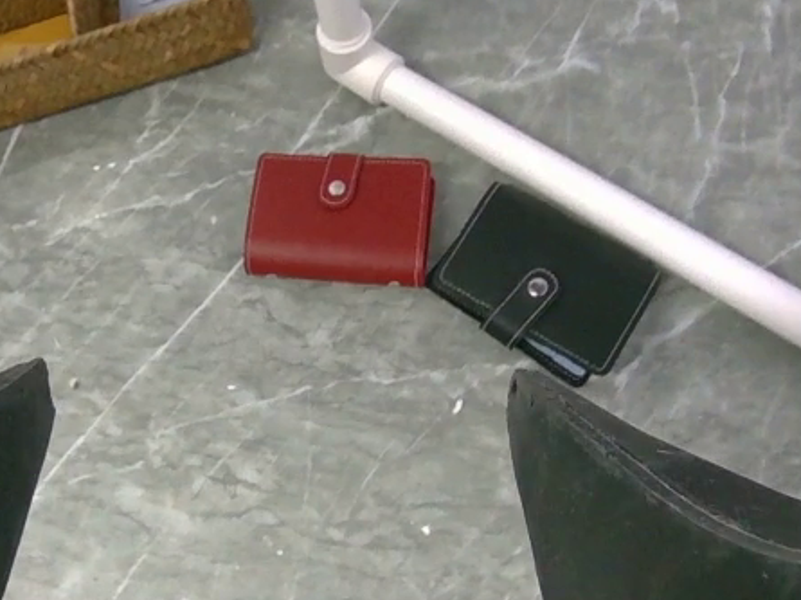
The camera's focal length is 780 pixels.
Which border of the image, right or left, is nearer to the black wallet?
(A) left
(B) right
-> (B)
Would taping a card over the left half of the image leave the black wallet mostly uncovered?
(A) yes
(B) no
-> (A)
